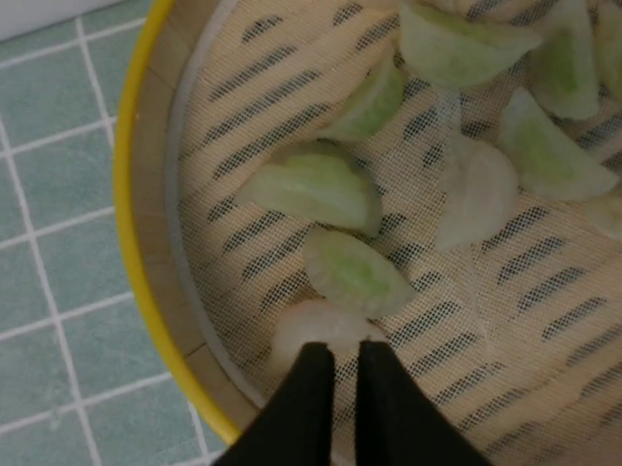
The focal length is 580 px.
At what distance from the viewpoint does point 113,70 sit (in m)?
0.282

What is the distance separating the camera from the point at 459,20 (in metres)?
0.221

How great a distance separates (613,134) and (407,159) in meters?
0.079

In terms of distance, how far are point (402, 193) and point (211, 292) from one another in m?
0.085

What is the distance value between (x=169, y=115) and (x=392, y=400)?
0.169m

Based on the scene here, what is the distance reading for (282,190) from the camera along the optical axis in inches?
8.83

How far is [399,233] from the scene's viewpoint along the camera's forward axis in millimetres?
232

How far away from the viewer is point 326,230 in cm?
22.8

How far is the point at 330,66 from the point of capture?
9.19 inches

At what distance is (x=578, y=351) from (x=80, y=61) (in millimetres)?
256

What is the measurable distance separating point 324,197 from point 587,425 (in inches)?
5.25

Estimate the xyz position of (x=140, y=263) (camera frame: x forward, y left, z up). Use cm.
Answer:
(20.0, 5.7, -1.0)

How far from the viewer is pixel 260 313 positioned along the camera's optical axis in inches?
9.11

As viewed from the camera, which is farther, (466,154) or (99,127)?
(99,127)

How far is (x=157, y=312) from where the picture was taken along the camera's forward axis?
198 millimetres

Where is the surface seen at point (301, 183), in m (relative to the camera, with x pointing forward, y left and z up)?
(0.222, 0.004, 0.019)

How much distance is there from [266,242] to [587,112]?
131 millimetres

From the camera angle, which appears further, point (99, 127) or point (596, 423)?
point (99, 127)

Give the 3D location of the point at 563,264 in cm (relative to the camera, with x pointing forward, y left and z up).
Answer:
(22.7, -9.9, -1.2)

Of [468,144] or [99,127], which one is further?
[99,127]

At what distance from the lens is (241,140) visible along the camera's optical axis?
0.236 metres
